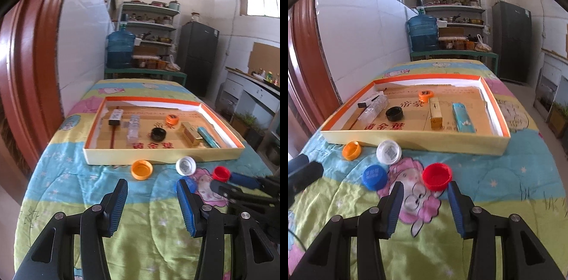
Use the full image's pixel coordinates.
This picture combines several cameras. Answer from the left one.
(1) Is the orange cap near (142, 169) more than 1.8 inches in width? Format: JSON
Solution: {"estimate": false}
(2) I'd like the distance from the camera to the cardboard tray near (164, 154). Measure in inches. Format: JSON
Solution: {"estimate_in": 7.9}
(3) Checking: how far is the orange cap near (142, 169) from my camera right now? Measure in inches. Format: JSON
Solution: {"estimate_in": 7.8}
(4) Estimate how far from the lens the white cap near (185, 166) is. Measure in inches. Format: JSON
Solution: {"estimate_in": 8.1}
